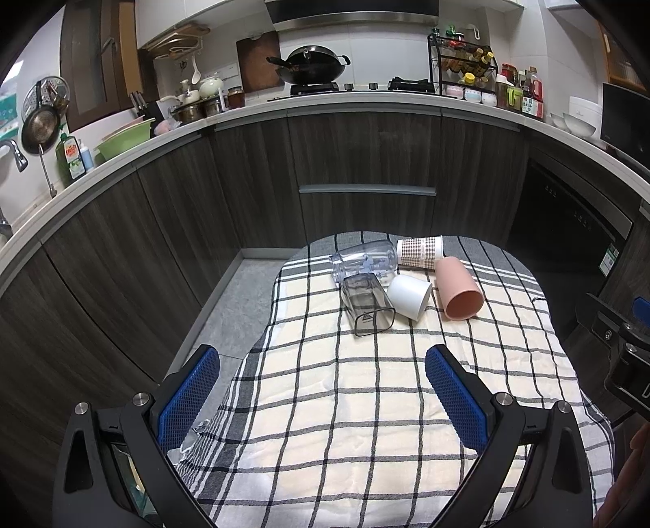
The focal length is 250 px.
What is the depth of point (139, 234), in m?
0.652
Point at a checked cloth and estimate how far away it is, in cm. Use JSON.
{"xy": [366, 405], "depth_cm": 30.8}
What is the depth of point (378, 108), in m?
0.762
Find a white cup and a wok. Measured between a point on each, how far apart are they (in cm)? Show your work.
White cup: pixel (408, 295), depth: about 38.3 cm
Wok: pixel (310, 69), depth: about 83.1 cm
Gap in the image plane: about 96.9 cm
Depth gap = 83.1 - 38.3 = 44.8 cm
Total distance = sqrt(gap in the image plane^2 + depth gap^2) = sqrt(96.9^2 + 44.8^2) = 106.8 cm
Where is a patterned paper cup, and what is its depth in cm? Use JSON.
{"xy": [421, 251], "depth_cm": 46.7}
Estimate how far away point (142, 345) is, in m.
0.672
